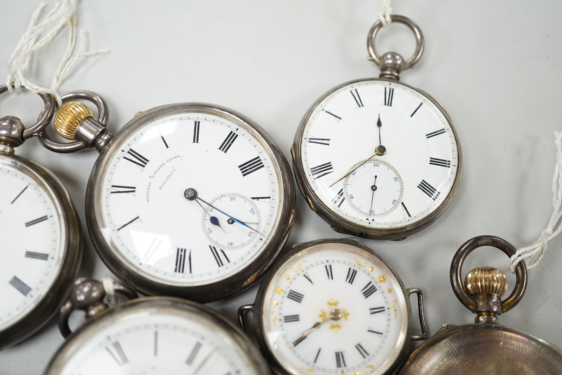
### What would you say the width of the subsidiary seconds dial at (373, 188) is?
1.5 centimeters

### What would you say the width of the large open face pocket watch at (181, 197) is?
5.0 centimeters

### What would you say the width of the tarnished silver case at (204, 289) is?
5.1 centimeters

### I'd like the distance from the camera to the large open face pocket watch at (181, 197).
14.9 centimeters

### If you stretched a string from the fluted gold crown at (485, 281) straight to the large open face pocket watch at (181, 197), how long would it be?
7.9 centimeters

